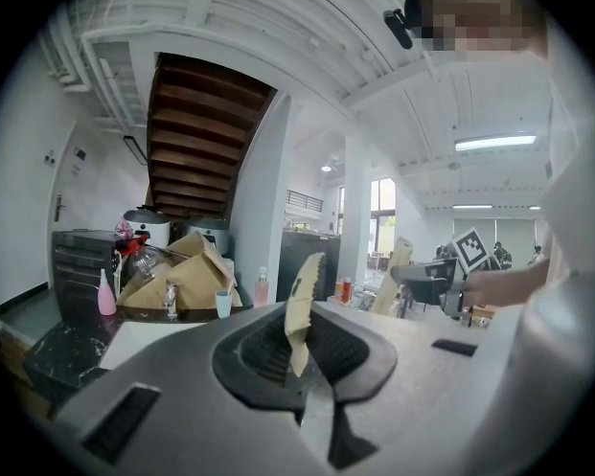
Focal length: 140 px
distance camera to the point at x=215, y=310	66 centimetres.
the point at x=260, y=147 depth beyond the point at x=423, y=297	142 centimetres.
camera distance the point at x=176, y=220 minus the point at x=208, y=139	64 centimetres.
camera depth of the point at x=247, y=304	145 centimetres.
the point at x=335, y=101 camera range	114 centimetres.
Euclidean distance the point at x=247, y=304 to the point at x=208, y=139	203 centimetres.
